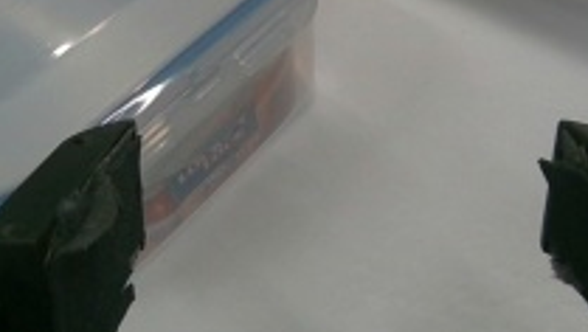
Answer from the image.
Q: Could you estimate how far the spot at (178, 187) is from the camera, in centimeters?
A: 17.8 cm
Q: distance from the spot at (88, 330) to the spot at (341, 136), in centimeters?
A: 13.9 cm
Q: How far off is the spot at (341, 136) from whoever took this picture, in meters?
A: 0.207 m
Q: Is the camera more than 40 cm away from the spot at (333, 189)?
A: no
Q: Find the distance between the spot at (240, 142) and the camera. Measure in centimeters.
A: 19.4 cm
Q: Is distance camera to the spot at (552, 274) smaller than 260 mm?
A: yes
